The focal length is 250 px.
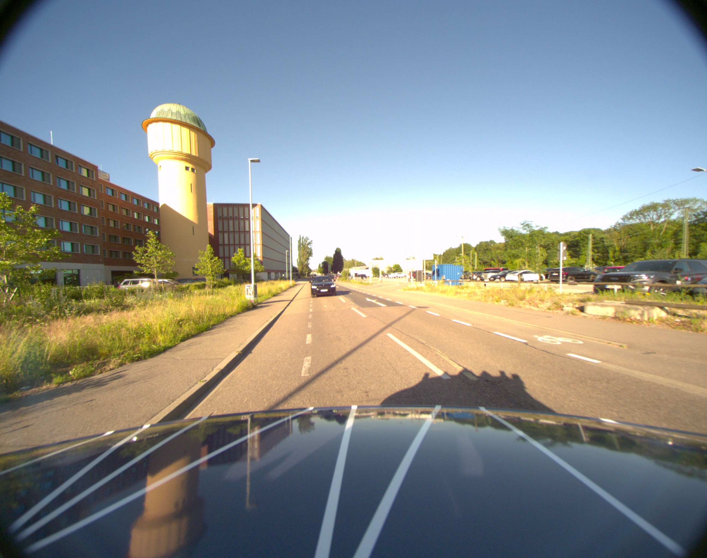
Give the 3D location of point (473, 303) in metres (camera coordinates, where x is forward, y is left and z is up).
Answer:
(13.43, -6.41, -1.16)

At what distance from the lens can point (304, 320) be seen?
33.3 feet

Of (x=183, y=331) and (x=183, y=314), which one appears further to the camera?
(x=183, y=314)

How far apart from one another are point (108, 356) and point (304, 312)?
770 cm

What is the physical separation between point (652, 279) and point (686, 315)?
3685 millimetres

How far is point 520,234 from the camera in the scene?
44.8 ft

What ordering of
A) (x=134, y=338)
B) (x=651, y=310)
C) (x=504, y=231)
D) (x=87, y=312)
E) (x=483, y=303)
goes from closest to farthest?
(x=134, y=338)
(x=651, y=310)
(x=87, y=312)
(x=483, y=303)
(x=504, y=231)

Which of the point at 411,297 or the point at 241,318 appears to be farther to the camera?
the point at 411,297

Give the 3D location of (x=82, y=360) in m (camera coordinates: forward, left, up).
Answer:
(5.04, 5.52, -1.59)

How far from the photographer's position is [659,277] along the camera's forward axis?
384 inches

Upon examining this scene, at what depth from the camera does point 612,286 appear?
10.1 m

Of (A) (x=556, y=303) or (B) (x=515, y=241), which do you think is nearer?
(A) (x=556, y=303)

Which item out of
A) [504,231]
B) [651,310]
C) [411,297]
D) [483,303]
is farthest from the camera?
[411,297]

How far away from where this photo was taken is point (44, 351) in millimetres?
4881

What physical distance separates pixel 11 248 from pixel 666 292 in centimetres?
2678

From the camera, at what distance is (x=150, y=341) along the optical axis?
636cm

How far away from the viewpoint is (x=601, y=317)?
26.1 feet

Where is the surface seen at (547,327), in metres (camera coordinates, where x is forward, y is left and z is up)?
(7.67, -5.95, -1.41)

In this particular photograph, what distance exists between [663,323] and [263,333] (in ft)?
37.5

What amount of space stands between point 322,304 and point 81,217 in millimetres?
46707

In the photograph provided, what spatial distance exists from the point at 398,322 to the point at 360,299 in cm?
898

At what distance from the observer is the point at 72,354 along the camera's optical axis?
4997mm

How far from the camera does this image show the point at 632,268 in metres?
11.3
